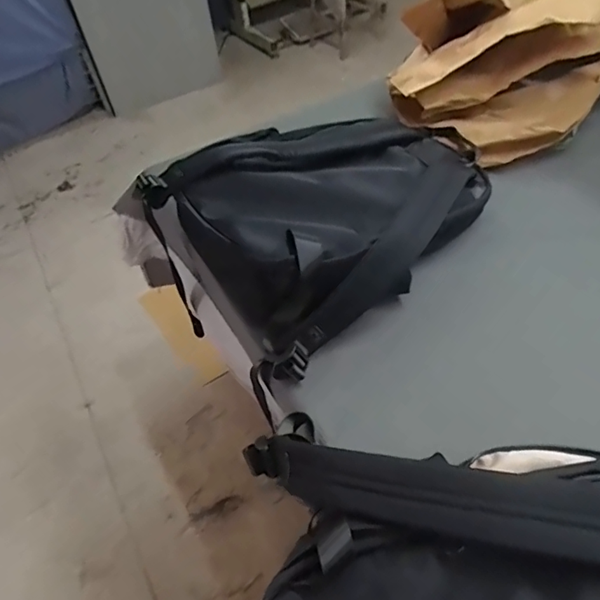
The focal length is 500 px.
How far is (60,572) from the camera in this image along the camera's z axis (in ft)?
4.383

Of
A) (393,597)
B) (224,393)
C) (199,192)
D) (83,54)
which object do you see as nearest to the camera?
(393,597)

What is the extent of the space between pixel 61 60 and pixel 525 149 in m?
2.362

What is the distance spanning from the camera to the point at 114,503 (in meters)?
1.354

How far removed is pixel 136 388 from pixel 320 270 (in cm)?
125.2

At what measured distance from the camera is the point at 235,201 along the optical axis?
58.6cm

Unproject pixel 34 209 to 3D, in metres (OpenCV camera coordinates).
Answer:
(-1.349, -0.459, 2.534)

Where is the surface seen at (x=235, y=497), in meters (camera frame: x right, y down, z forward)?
(-0.164, 0.504, 1.273)

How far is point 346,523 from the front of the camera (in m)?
0.361

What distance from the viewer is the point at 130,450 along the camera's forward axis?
1.472m

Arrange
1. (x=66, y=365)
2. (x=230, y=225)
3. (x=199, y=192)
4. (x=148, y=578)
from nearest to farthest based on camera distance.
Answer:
(x=230, y=225) → (x=199, y=192) → (x=148, y=578) → (x=66, y=365)

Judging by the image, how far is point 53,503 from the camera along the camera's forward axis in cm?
142.9

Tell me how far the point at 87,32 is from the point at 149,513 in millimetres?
2136

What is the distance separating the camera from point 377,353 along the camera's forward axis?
1.871 ft

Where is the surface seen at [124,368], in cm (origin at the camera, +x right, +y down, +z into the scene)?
(-57.2, 22.5, 162.7)

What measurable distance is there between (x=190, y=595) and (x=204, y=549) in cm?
10.4

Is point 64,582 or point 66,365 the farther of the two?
point 66,365

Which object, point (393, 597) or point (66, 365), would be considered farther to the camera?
point (66, 365)

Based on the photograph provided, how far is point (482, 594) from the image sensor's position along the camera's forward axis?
0.340m

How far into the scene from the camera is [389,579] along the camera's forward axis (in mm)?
356

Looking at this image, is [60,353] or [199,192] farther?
[60,353]

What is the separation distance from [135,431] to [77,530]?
0.296 metres

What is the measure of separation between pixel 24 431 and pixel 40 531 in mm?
341
